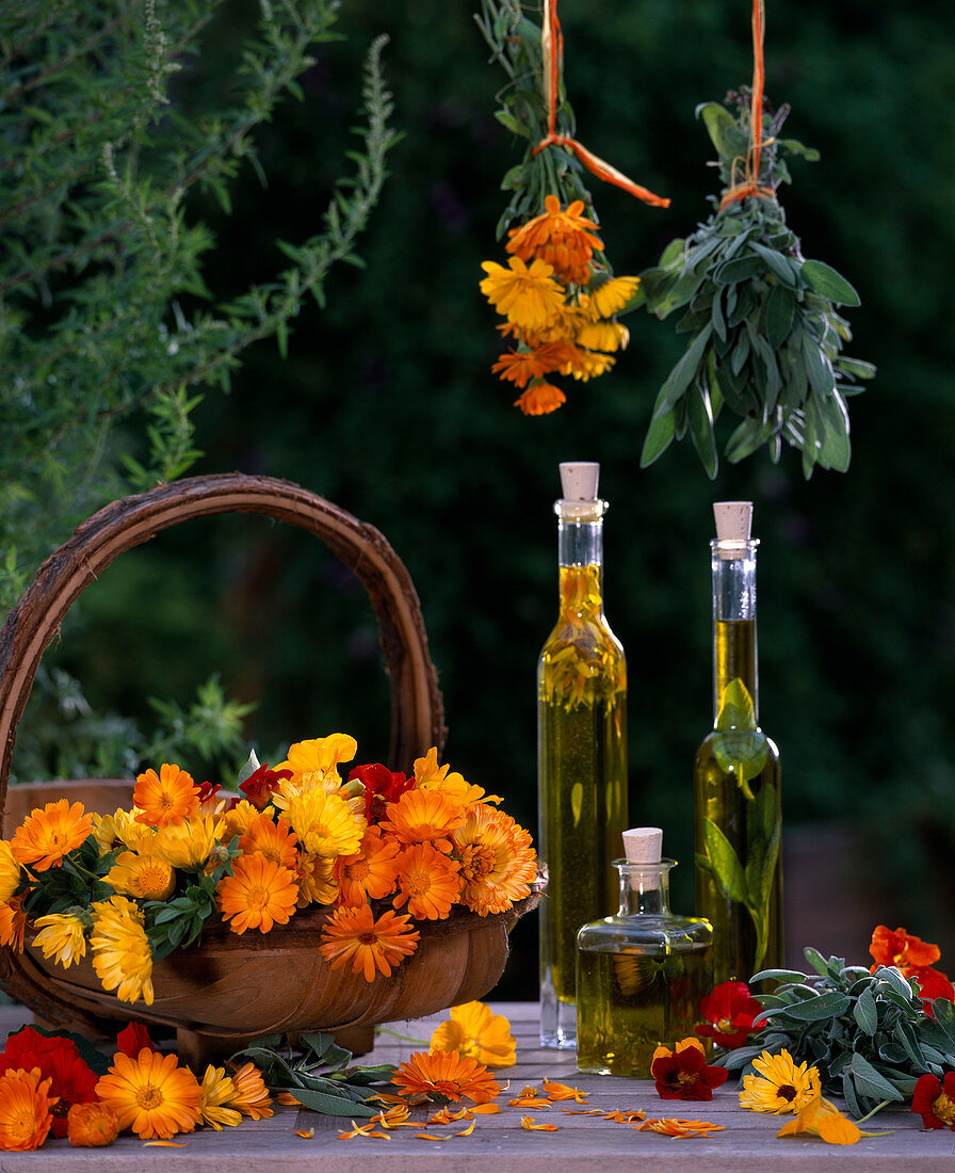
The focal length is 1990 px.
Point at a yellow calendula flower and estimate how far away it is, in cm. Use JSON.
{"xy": [122, 949], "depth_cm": 97.8}
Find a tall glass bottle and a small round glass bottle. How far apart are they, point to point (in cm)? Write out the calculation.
Tall glass bottle: pixel (576, 754), depth ≈ 116.0 cm
Small round glass bottle: pixel (640, 974), depth ≈ 108.3 cm
Difference across the image ≈ 11.7 cm
Depth difference = 116.0 - 108.3 = 7.7 cm
Total distance = √(difference across the image² + depth difference²) = √(11.7² + 7.7²) = 14.0 cm
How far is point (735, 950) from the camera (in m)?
1.15
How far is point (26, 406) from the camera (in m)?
1.48
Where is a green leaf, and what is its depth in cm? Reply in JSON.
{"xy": [683, 372], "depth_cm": 120.4}
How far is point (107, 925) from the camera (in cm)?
98.3
